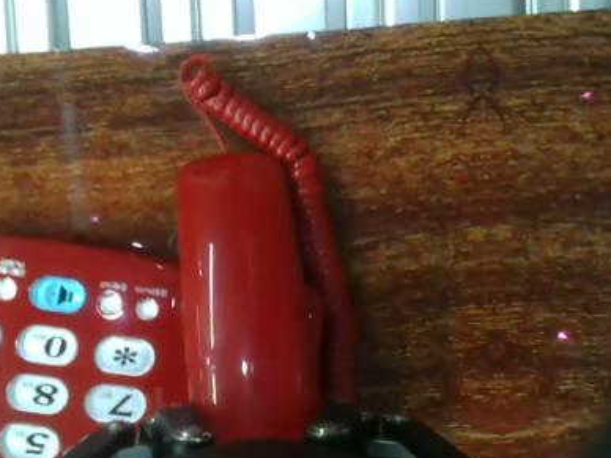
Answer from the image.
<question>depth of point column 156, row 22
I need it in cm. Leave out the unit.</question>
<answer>30.0</answer>
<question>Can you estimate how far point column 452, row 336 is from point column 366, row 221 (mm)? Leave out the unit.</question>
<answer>64</answer>
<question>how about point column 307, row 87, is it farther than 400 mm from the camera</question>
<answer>No.</answer>
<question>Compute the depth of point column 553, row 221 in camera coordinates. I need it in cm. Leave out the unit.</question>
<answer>31.7</answer>
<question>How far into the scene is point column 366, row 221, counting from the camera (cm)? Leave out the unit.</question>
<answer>31.3</answer>
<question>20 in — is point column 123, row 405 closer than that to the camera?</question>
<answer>Yes.</answer>
